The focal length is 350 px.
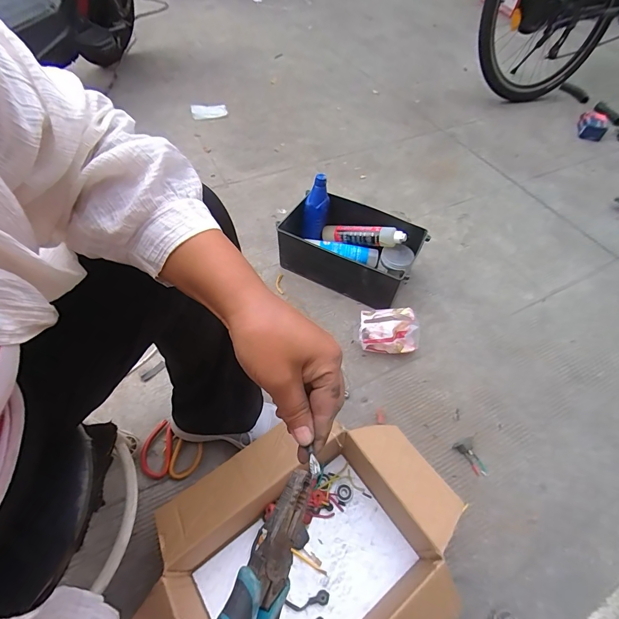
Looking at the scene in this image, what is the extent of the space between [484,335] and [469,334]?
0.035 m

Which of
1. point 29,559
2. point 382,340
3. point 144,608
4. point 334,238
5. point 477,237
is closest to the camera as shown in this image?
point 29,559

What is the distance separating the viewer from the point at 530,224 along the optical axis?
114.4 centimetres

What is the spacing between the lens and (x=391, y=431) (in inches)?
23.58

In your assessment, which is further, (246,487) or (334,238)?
(334,238)

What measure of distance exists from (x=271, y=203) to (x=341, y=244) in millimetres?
321

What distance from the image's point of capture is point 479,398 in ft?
2.452

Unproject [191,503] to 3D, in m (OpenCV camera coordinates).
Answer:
(-0.180, 0.295, 0.528)

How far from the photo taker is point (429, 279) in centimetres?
94.9

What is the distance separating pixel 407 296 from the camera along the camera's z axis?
919 millimetres

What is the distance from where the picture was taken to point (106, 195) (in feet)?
0.884

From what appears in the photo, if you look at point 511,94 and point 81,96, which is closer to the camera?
point 81,96

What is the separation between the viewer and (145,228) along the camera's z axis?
26.8 cm

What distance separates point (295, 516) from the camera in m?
0.237

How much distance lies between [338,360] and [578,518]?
690mm

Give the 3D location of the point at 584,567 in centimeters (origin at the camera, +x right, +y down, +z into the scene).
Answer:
(46.7, 43.7, 58.8)

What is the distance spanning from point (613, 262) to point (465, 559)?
0.969m

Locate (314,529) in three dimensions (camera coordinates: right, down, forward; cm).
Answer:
(0.8, 36.6, 57.7)

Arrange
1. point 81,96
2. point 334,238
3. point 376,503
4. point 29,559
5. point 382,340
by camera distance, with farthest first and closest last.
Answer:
point 334,238, point 382,340, point 376,503, point 29,559, point 81,96

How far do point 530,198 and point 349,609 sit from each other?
51.52 inches

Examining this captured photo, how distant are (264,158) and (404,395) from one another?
998 mm

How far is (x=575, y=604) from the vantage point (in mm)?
558

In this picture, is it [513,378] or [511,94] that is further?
[511,94]
